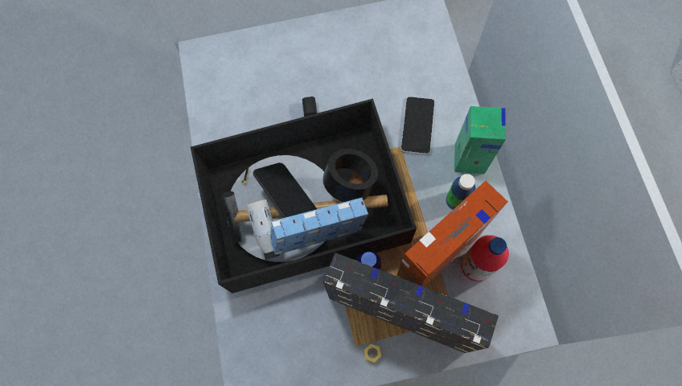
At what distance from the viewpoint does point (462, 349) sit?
3.467 feet

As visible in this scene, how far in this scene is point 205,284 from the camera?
2.106 m

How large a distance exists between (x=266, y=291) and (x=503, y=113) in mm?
608

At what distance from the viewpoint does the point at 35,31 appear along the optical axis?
251.2 centimetres

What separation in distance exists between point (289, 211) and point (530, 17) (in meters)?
0.761

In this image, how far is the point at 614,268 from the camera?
1.166 m

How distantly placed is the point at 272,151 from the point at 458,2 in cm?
161.9

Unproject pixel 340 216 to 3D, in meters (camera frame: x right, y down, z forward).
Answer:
(-0.001, 0.045, 1.023)

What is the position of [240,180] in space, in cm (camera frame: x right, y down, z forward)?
(-22.5, -2.8, 121.5)

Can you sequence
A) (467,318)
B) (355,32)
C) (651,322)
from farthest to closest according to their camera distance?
(355,32)
(651,322)
(467,318)

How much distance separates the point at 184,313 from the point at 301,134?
1.163 meters

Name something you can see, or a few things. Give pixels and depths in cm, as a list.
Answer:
- phone (283,190): 112.3 cm
- box (451,236): 90.5 cm

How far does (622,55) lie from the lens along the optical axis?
2370 mm

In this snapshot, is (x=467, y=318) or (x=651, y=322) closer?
(x=467, y=318)

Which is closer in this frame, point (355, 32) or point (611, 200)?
point (611, 200)

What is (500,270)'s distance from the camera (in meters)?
1.151

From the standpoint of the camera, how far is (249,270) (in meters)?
1.165

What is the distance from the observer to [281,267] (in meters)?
1.052
